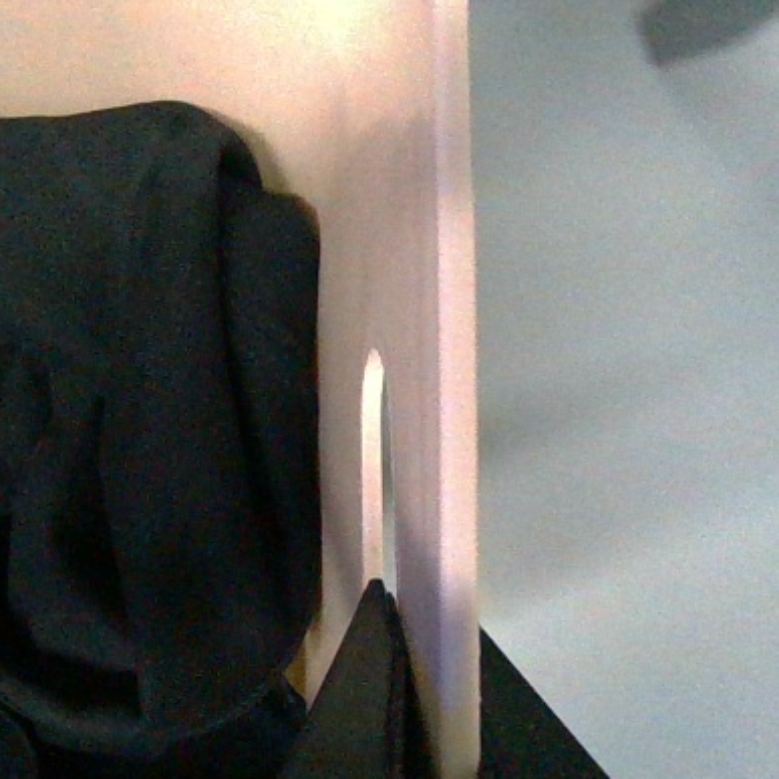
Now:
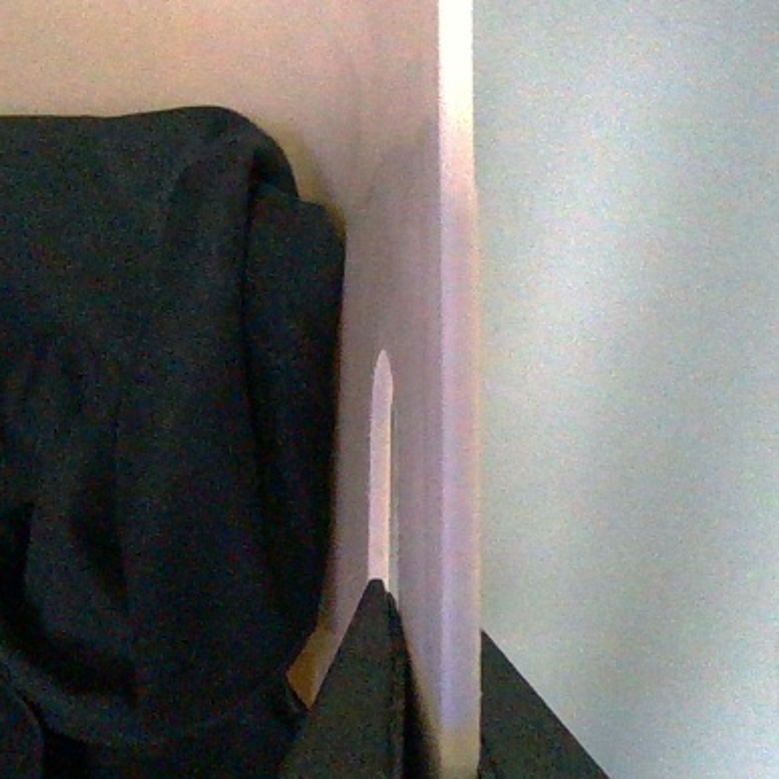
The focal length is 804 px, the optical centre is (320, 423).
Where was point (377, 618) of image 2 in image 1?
on the gripper
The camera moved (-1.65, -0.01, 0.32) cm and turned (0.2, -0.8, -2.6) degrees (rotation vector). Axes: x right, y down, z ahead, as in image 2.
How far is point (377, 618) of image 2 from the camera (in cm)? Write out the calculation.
Match in image 1: it moves with the camera, so can't triangulate
Estimated depth ~ 8.9 cm
